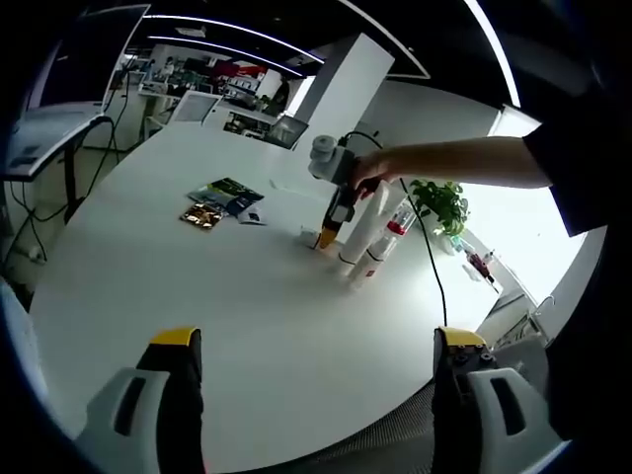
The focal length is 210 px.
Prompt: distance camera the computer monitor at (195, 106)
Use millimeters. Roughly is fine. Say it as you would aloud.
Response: one thousand one hundred ninety-four millimetres

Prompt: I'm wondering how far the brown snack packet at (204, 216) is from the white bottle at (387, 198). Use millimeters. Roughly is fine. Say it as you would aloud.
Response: three hundred ten millimetres

